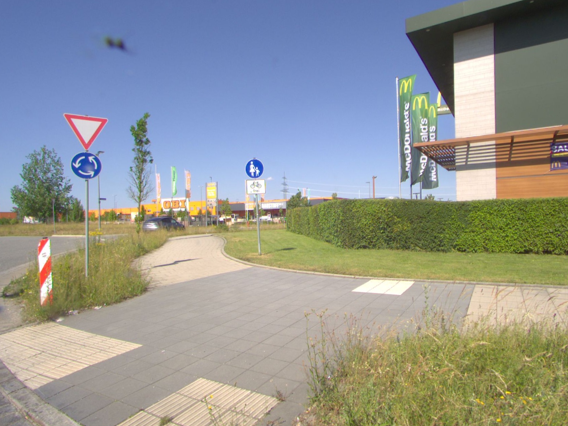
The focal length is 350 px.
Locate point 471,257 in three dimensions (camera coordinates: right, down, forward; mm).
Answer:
(4985, 1145, 9079)

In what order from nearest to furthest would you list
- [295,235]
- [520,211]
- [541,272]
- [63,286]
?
[63,286], [541,272], [520,211], [295,235]

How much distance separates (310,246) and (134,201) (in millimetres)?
10748

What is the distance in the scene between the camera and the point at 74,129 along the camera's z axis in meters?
8.12

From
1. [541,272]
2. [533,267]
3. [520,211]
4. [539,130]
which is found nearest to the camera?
[541,272]

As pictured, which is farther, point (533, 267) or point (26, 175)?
point (26, 175)

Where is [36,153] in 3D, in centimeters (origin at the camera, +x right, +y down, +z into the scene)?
(-3282, -749, 4962)

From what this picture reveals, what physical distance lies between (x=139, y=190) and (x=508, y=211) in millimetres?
16525

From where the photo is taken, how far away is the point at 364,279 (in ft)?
23.7

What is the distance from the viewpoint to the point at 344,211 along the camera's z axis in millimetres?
12350

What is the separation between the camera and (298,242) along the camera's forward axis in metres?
15.6

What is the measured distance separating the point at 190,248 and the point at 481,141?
12.8 metres

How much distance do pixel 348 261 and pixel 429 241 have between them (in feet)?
9.90

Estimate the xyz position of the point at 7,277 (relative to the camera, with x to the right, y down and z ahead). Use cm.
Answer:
(-647, 147, 875)

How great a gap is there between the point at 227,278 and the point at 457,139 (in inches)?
450

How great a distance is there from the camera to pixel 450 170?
2376 centimetres

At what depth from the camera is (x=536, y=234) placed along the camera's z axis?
8.78 metres

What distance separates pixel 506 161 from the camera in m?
14.2

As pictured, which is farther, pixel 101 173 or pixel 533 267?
pixel 101 173

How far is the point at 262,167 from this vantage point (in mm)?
10962

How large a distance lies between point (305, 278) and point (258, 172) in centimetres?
443

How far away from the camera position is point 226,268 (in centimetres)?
931

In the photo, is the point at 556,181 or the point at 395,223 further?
the point at 556,181
